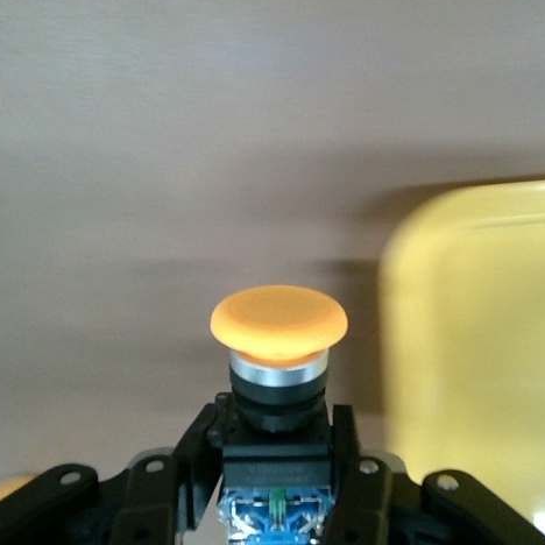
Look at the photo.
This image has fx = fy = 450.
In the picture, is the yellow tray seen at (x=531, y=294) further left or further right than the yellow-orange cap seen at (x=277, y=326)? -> right
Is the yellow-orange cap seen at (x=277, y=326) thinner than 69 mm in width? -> Yes
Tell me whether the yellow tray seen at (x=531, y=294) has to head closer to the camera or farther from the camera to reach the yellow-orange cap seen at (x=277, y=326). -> closer
